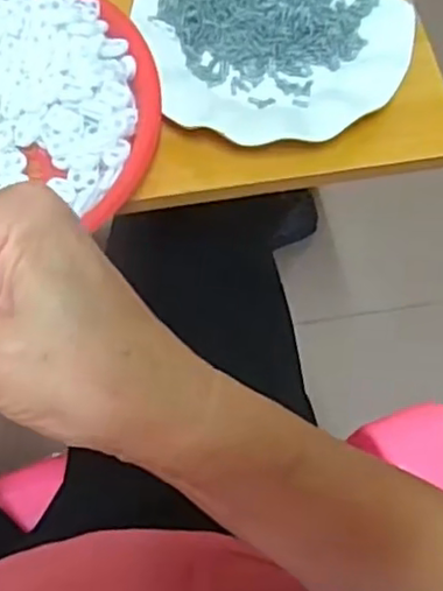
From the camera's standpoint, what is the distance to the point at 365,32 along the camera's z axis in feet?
1.687

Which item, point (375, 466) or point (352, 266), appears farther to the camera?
point (352, 266)

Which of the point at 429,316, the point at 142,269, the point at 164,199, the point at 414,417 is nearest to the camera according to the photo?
the point at 414,417

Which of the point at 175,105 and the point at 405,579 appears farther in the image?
the point at 175,105

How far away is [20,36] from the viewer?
474mm

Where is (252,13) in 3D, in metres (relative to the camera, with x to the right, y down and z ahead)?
(0.020, -0.190, 0.519)

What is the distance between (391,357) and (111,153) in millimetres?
600

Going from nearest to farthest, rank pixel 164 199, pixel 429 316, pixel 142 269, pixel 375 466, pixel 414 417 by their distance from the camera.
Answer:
pixel 375 466, pixel 414 417, pixel 164 199, pixel 142 269, pixel 429 316

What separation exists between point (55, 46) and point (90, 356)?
0.322m

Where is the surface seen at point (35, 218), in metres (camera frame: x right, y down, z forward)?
(-0.056, -0.023, 0.220)

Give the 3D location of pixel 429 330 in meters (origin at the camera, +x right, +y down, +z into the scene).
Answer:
(0.253, 0.044, 0.956)

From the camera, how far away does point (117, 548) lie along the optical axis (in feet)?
1.233

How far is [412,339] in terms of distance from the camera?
0.960 metres

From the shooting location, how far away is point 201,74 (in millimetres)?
503

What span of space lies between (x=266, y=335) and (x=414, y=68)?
0.294m

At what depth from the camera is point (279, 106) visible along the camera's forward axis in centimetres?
49.3

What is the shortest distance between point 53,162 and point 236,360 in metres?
0.314

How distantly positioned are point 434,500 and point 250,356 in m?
0.432

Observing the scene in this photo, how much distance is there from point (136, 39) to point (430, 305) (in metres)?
0.595

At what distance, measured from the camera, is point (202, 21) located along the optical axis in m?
0.513

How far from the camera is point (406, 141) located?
498 mm

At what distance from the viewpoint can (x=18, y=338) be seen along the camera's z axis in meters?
0.213

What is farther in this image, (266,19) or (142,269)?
(142,269)
